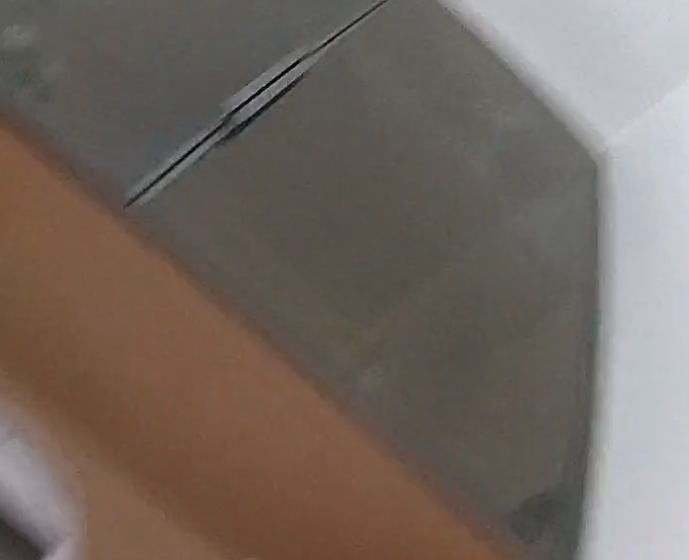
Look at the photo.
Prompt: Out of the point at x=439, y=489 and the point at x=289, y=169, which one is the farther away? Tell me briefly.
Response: I'd go with the point at x=289, y=169.

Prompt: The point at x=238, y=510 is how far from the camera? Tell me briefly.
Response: 0.576 metres.

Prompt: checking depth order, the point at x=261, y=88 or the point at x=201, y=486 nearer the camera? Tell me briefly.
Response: The point at x=201, y=486, by the look of it.

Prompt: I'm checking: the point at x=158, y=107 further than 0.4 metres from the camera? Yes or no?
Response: Yes.

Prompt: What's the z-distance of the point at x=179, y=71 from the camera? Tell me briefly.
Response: 0.650 metres or so.

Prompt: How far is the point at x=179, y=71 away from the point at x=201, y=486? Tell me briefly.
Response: roughly 0.372 metres

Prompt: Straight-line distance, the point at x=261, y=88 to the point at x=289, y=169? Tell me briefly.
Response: That's roughly 0.107 metres.

